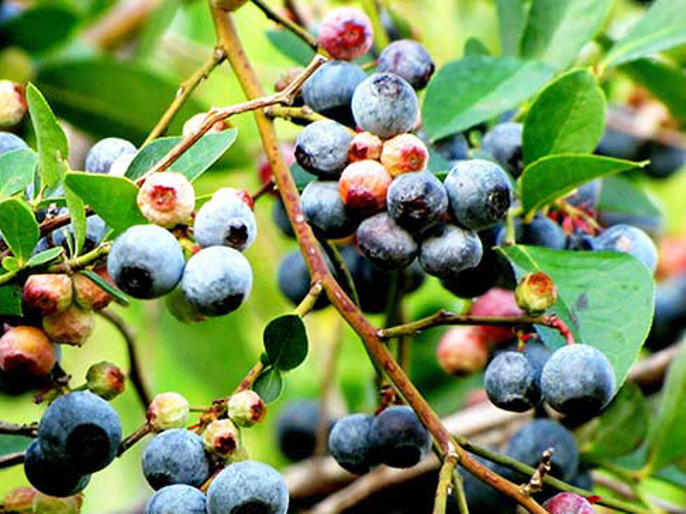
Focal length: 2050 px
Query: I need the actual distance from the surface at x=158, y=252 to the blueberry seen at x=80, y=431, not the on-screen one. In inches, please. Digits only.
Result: 1.1
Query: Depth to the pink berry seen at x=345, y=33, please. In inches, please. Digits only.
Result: 12.7
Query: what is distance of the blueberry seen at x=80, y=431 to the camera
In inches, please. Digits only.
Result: 11.3
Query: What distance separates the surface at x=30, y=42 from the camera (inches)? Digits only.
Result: 16.6
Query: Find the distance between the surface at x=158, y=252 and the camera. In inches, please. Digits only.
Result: 10.9
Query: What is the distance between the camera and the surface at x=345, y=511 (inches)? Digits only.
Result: 15.8
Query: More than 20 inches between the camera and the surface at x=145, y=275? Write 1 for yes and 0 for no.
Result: 0
